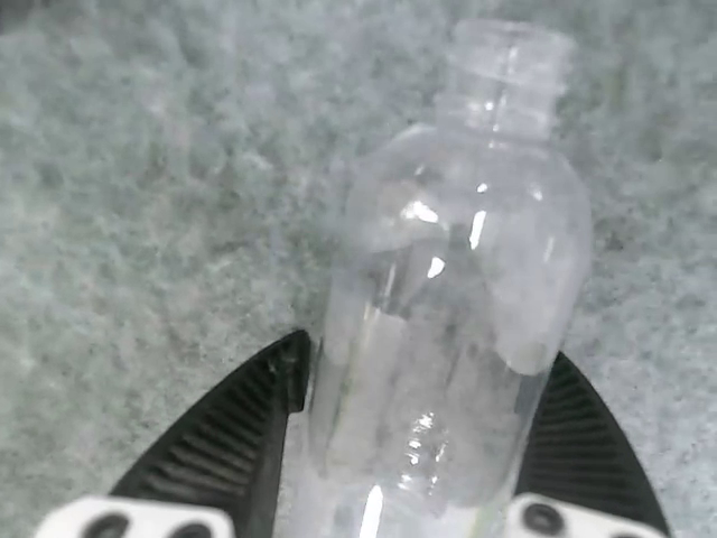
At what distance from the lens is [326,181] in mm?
106

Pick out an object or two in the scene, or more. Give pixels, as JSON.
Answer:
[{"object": "clear bottle", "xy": [471, 247]}]

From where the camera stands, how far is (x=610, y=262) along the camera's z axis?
0.117m

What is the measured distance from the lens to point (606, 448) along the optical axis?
9.1 centimetres

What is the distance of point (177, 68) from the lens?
0.097 m

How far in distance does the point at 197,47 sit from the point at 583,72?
7.5 centimetres

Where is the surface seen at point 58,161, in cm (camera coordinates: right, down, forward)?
(-6.2, -2.2, 10.2)

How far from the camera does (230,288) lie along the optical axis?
11.4 centimetres

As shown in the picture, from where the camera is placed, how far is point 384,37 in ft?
0.316

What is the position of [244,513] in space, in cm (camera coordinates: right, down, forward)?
(-2.0, 3.9, 8.2)

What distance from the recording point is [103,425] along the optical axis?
12.7 centimetres

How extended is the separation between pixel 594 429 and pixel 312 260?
6.6 centimetres

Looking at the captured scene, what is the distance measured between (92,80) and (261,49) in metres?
0.033

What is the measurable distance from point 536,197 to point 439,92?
0.028 m

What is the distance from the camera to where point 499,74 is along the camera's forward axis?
9.4 cm

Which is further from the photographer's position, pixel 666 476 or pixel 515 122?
pixel 666 476
